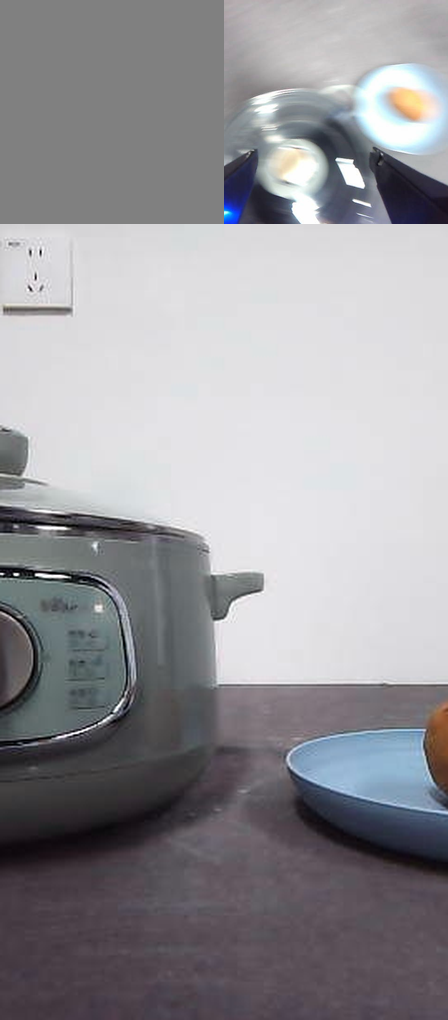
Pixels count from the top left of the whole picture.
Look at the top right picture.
For the fingertips to be even with the lid at (293, 140), the arm must advance 12.1 cm.
The lid at (293, 140) is positioned to the gripper's left.
